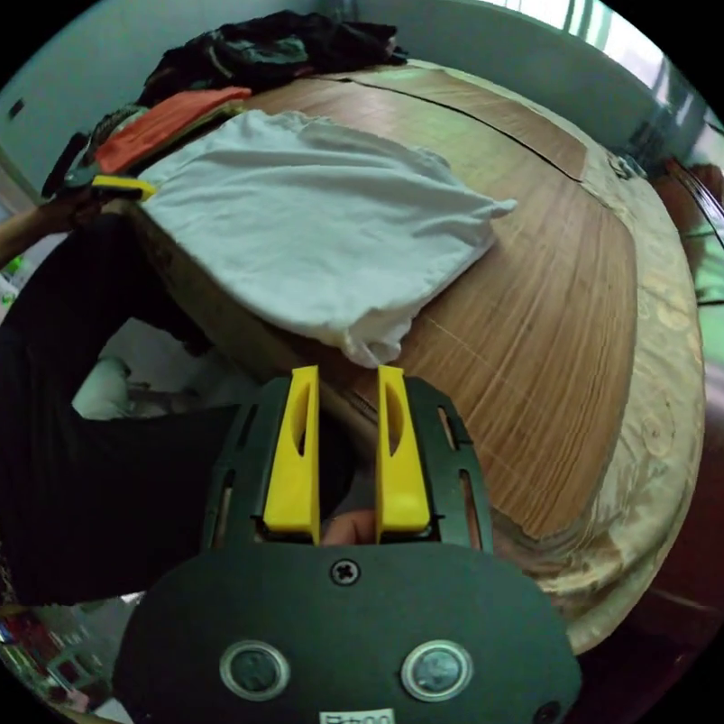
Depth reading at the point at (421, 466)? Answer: approx. 73 mm
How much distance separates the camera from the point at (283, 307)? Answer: approx. 224 mm
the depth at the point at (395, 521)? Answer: approx. 58 mm
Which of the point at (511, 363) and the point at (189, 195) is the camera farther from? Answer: the point at (189, 195)
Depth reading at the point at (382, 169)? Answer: approx. 318 mm
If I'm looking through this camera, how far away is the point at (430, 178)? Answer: approx. 314 mm
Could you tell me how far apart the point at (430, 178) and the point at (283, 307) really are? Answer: approx. 296 mm
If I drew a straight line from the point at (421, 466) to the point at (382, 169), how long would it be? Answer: approx. 406 mm
